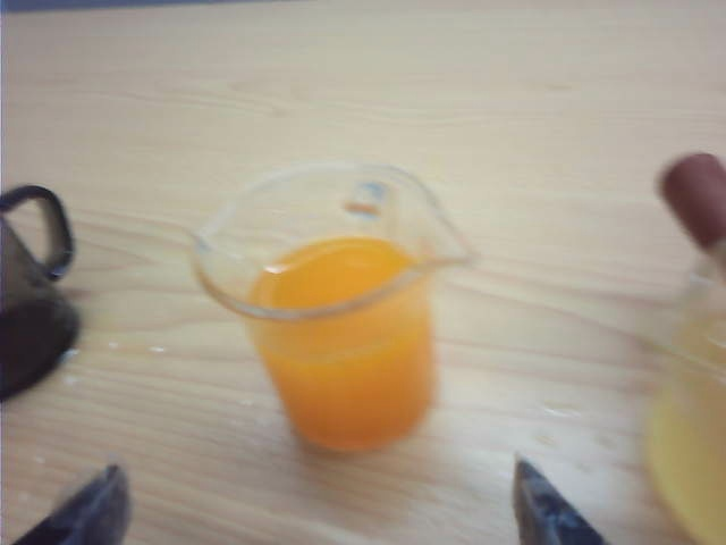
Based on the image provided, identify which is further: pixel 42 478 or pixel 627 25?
pixel 627 25

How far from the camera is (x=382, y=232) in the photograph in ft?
0.72

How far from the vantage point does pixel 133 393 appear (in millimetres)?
172

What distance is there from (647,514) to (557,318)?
0.07 m

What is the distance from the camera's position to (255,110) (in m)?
0.33

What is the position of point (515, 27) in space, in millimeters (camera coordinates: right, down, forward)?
(105, -174, 373)

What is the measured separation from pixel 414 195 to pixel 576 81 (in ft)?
0.46

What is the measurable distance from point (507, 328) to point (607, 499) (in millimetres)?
59

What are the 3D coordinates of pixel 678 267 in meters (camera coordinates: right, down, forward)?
(0.110, -0.001, 0.184)

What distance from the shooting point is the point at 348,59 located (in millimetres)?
370

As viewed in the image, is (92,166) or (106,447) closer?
(106,447)

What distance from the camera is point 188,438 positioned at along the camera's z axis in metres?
0.16

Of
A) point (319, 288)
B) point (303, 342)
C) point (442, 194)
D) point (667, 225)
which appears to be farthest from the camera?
point (442, 194)

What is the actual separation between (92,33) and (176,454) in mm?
491

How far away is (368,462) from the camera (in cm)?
14.4

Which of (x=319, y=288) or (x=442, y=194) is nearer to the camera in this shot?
(x=319, y=288)

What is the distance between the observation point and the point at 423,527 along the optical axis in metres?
0.13

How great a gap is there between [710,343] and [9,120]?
0.43 meters

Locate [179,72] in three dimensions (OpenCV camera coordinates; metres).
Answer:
(-0.143, -0.150, 0.392)

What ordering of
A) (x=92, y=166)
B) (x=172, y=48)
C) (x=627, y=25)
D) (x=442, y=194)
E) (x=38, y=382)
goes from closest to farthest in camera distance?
(x=38, y=382) < (x=442, y=194) < (x=92, y=166) < (x=627, y=25) < (x=172, y=48)

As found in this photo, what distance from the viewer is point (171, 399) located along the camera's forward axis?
16.8cm

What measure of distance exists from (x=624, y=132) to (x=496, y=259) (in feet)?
0.37

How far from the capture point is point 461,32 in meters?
0.38
